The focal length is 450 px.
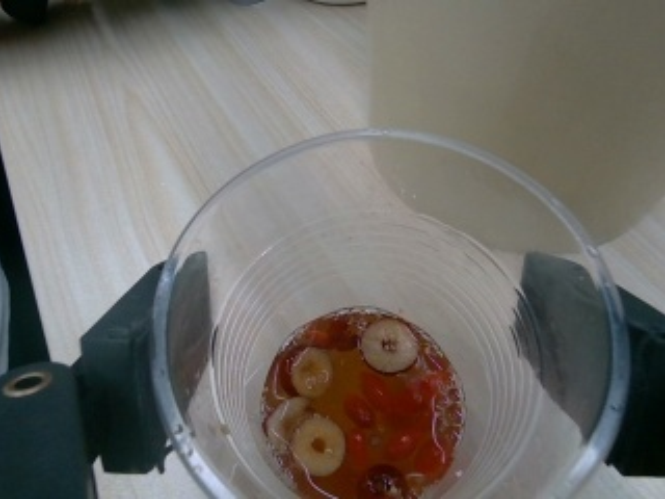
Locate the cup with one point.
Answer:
(341, 258)

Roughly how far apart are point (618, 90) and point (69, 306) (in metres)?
0.194

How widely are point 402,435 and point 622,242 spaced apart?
15.1 centimetres

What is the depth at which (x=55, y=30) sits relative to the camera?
0.905 feet

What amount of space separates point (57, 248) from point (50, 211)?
0.022 metres

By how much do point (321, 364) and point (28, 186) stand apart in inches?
7.33

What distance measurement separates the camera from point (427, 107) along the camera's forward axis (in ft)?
0.522

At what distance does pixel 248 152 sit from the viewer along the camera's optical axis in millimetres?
216

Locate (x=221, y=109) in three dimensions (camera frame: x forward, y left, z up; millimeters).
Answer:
(234, 58, 73)

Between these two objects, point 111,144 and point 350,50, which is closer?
point 111,144

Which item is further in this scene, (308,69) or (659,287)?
(308,69)

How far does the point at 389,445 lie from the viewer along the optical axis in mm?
86

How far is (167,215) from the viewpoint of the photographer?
0.641 feet

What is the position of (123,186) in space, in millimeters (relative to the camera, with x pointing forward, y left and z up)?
(205, 96, 29)

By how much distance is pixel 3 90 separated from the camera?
0.800 ft

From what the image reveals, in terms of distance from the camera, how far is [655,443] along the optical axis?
6.8cm

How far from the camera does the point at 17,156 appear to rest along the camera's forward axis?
216 millimetres

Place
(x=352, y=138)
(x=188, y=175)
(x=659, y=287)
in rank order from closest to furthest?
(x=352, y=138) < (x=659, y=287) < (x=188, y=175)
